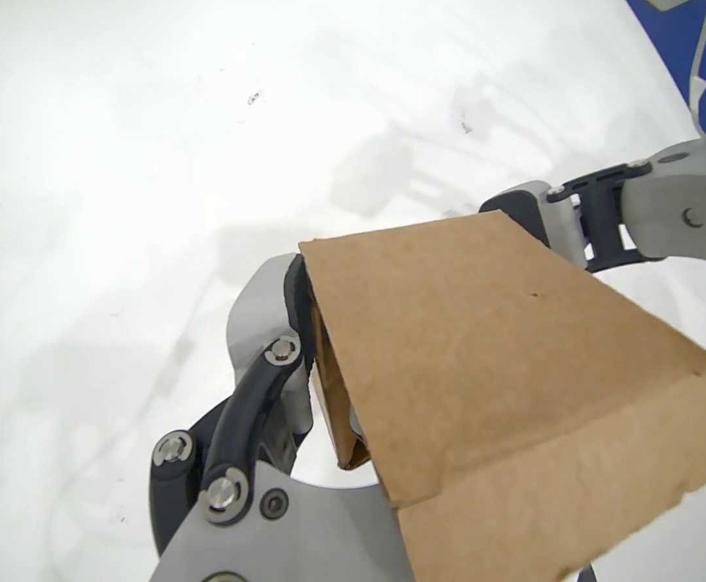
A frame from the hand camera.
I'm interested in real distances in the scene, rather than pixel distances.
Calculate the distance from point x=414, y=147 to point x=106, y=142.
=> ~20.3 cm
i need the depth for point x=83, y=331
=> ~16.4 cm
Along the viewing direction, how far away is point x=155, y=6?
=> ~18.6 cm
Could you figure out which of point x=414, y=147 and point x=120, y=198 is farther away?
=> point x=414, y=147
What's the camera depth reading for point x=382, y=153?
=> ~22.3 cm
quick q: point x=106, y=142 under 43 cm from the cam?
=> yes
